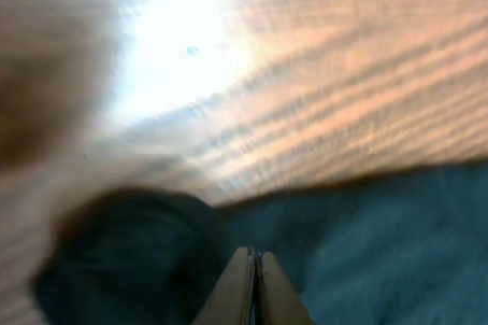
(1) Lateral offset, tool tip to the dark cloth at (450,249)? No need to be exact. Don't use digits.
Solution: Right one hundred eighteen millimetres.
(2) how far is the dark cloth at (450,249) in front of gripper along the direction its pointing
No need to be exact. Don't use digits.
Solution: Eighty-nine millimetres.
